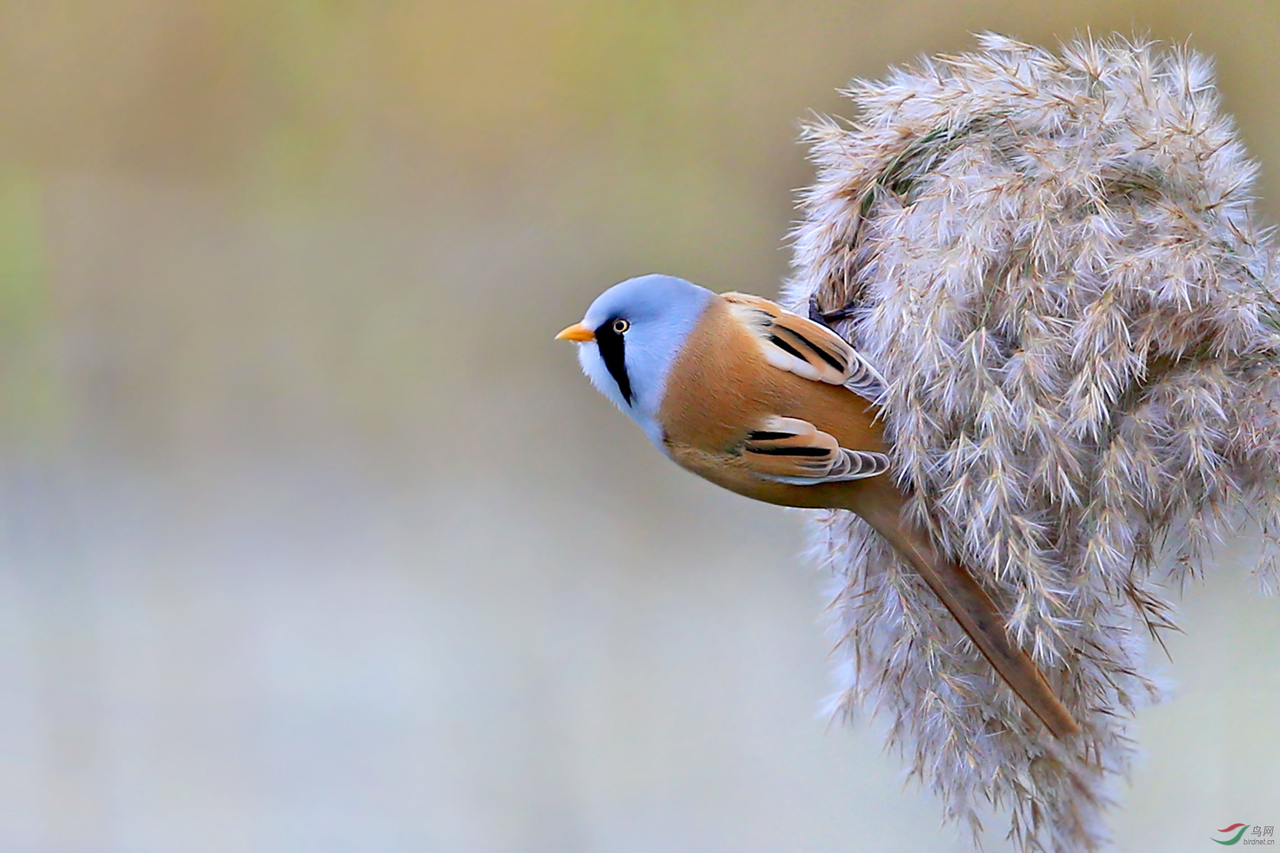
The camera sees the bird at <779, 427> at a depth of 0.250 m.
At full length, the bird at <779, 427> measures close to 0.143 m.
